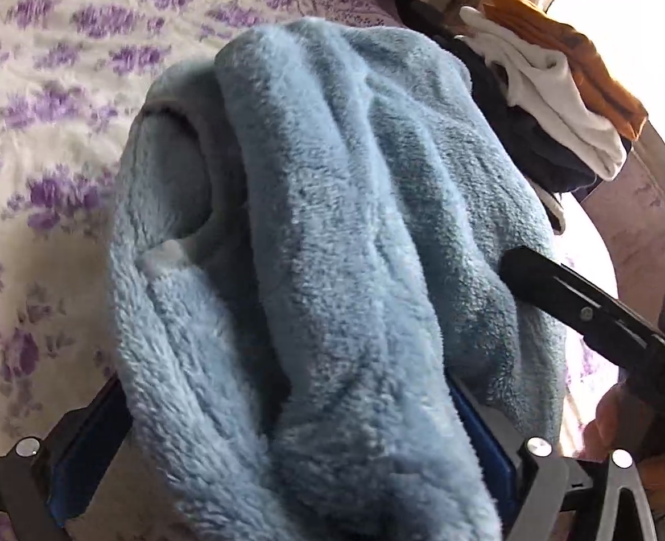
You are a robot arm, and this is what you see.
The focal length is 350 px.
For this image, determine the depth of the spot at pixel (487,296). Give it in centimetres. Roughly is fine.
Estimated at 11 cm.
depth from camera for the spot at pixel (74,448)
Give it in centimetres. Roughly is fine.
It's roughly 6 cm from the lens.
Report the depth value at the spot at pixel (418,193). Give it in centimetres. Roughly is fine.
It's about 11 cm away.
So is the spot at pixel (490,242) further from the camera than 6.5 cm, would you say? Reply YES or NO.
YES
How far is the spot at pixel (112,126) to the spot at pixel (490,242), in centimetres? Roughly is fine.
They're about 21 cm apart.
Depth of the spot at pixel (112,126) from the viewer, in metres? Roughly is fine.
0.17 m from the camera.
